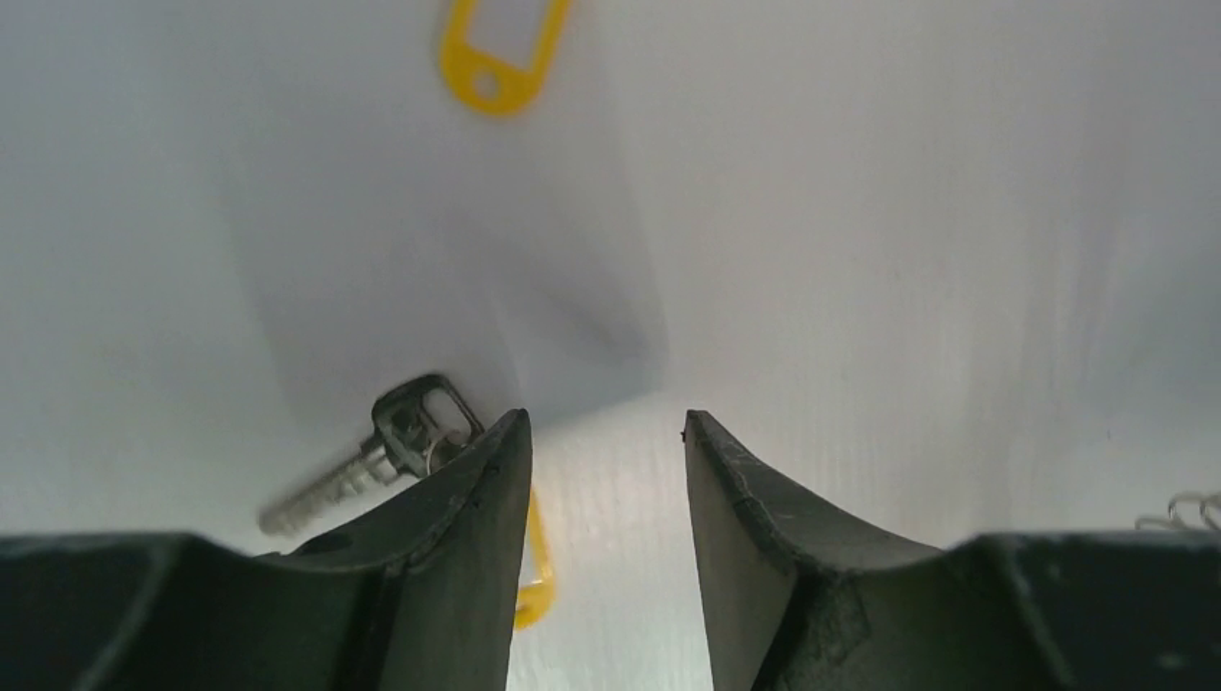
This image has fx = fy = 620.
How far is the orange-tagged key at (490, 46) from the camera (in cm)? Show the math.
True span ≈ 2.3 cm
Edges: (443, 32), (549, 63)
Span in the image = √((549 - 443)² + (63 - 32)²) = 110 px
Depth = focal length · true span / span in the image = 620 · 2.3 / 110 = 13.0 cm
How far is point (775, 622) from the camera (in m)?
0.067
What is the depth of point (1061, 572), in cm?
3.2
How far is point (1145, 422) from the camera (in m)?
0.237
